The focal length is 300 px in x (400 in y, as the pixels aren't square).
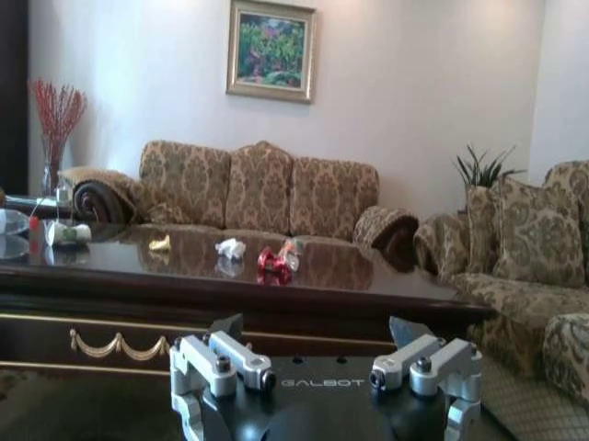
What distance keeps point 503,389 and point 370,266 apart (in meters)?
0.687

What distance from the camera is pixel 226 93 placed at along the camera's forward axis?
2.785 metres

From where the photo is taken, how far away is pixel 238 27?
2750 mm

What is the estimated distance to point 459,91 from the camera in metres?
2.866

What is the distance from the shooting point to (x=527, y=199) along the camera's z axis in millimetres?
1481

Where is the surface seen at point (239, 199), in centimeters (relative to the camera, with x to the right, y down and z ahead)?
(-49.5, -14.9, 250.4)

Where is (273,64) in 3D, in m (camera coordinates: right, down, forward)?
(-0.235, -1.115, 2.791)

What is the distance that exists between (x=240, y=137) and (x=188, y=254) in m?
1.993

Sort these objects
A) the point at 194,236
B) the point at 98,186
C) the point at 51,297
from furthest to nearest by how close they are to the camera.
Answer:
the point at 98,186
the point at 194,236
the point at 51,297

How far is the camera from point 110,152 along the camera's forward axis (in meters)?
2.769

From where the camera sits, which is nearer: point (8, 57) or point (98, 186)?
point (98, 186)

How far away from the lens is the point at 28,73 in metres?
2.689

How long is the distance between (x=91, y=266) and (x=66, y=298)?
0.079 meters

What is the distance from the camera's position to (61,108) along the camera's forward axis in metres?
2.627

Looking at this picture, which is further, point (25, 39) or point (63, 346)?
point (25, 39)

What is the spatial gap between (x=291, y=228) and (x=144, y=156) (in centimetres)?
131.8

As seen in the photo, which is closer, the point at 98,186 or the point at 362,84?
the point at 98,186

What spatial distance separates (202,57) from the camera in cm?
276.9

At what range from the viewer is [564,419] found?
37.47 inches

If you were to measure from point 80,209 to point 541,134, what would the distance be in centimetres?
384.7

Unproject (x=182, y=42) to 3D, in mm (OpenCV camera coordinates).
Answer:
(-1078, -1258, 2756)

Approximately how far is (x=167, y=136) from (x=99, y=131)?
622mm

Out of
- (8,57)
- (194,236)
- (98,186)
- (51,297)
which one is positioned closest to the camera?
(51,297)
